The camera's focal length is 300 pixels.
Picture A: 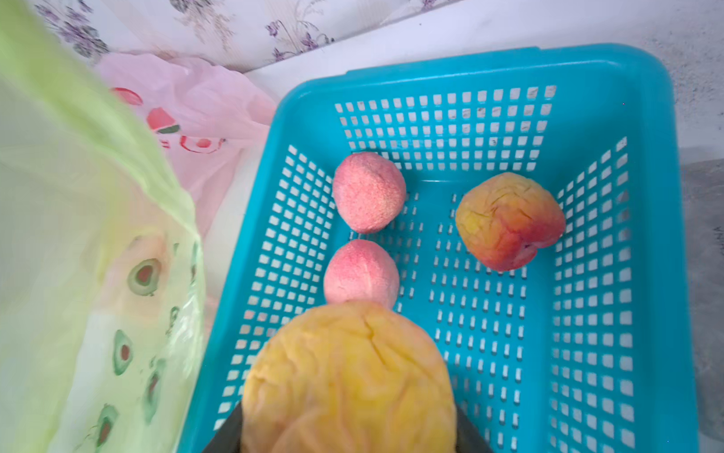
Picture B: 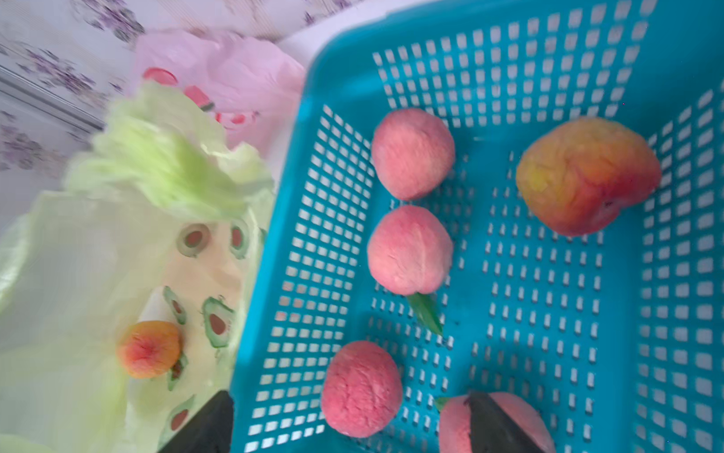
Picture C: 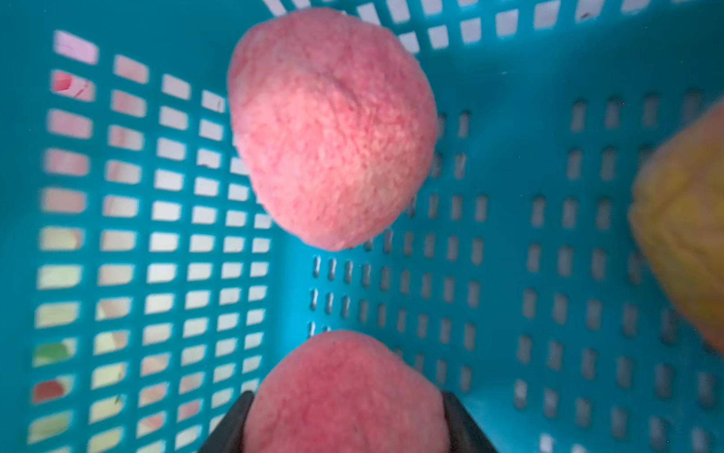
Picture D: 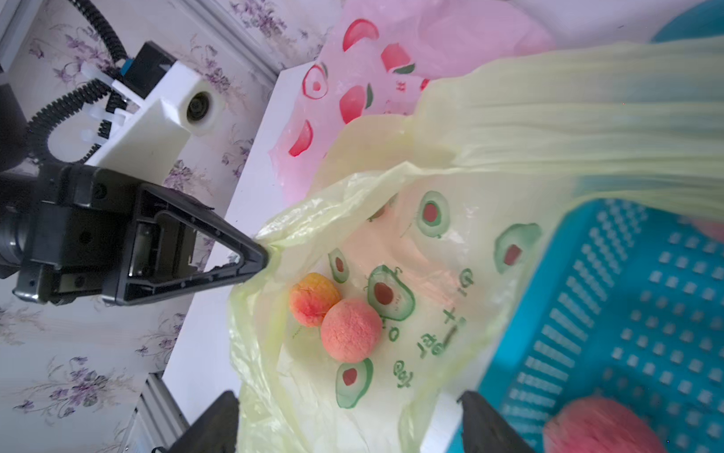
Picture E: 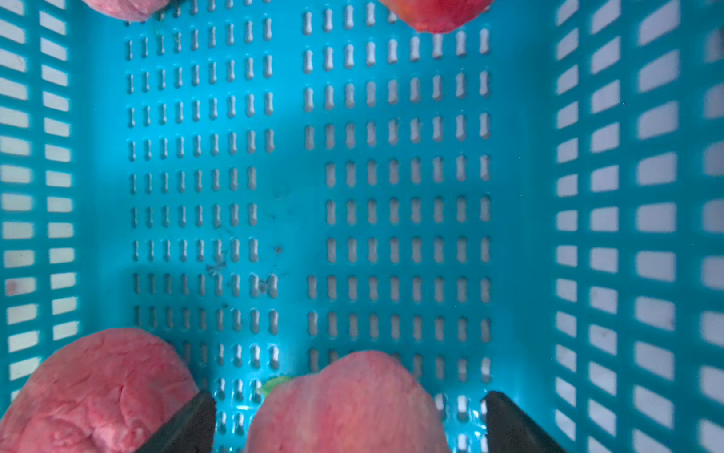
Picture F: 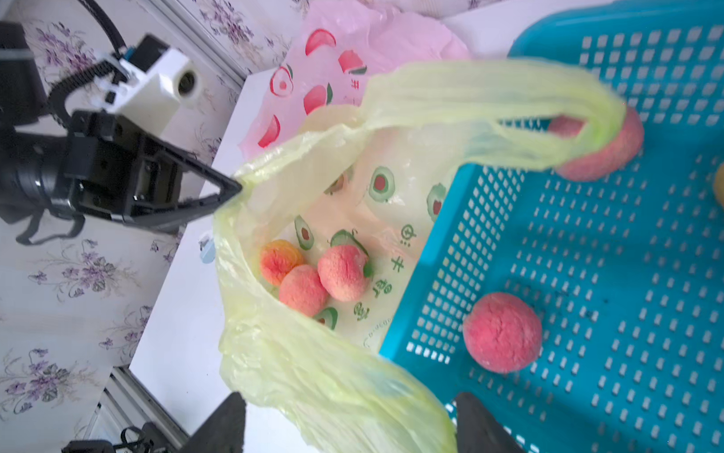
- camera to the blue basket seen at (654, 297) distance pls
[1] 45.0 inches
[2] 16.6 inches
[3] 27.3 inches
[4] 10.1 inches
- 4
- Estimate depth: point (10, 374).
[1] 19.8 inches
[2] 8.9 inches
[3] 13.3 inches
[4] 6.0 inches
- 1
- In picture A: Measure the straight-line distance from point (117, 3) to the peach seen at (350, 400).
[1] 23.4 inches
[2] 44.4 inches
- 1
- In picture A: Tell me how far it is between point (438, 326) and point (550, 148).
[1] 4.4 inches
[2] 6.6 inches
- 2
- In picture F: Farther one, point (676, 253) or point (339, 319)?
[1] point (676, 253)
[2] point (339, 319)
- 2
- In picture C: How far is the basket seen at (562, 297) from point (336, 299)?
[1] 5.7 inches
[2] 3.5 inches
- 2
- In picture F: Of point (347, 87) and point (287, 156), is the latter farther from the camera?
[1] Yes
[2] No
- 2
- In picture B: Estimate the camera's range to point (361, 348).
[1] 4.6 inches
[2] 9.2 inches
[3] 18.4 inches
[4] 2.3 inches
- 2
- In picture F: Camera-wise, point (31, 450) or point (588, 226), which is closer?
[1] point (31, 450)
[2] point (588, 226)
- 2
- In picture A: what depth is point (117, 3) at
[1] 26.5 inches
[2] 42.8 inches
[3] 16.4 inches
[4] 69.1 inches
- 3
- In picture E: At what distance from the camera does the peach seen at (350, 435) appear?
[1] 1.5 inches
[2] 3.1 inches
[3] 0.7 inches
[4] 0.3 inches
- 2
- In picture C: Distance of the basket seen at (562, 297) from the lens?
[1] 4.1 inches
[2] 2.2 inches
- 1
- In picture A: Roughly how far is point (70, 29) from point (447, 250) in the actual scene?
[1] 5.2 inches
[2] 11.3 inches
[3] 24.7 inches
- 3
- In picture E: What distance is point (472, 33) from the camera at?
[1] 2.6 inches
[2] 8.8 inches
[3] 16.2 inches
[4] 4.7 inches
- 4
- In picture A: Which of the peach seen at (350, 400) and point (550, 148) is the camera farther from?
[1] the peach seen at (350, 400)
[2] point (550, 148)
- 2
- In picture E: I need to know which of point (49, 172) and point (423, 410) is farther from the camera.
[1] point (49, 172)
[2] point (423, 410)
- 1
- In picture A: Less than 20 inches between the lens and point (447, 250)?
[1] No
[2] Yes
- 2
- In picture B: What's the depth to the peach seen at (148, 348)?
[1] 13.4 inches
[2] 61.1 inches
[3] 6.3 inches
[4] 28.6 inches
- 1
